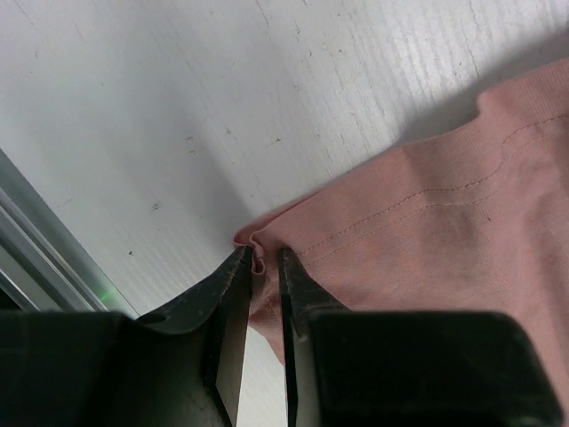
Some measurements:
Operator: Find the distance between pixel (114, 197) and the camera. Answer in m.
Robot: 0.150 meters
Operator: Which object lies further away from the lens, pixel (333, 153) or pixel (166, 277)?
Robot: pixel (166, 277)
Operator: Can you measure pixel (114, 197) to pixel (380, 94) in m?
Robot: 0.115 meters
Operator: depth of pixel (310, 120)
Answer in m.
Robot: 0.126 meters
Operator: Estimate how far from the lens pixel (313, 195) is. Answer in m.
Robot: 0.138 meters
